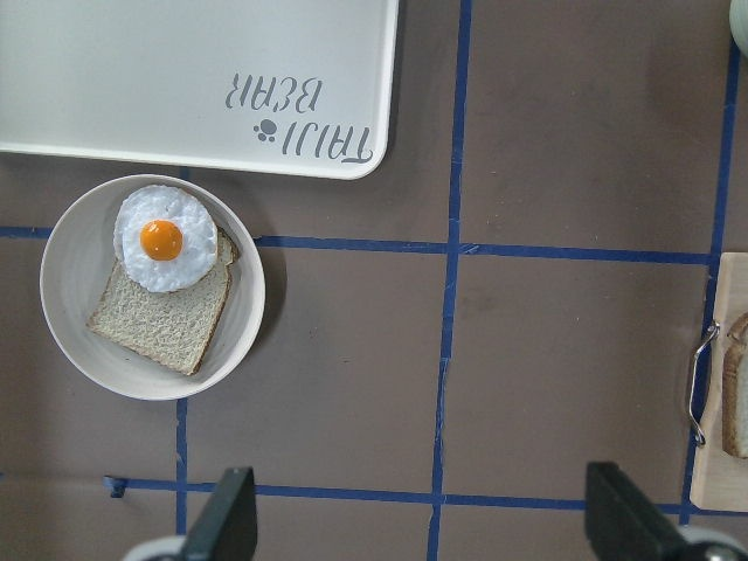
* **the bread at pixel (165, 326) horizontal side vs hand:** left
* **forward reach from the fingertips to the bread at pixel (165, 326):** 32.5 centimetres
